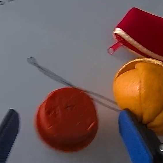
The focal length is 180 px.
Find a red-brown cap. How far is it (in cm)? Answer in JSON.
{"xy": [66, 123], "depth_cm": 10.5}
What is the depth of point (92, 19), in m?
0.212
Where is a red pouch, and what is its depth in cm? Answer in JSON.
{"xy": [152, 38], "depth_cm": 16.7}
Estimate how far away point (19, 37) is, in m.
0.182
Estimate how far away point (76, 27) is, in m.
0.200
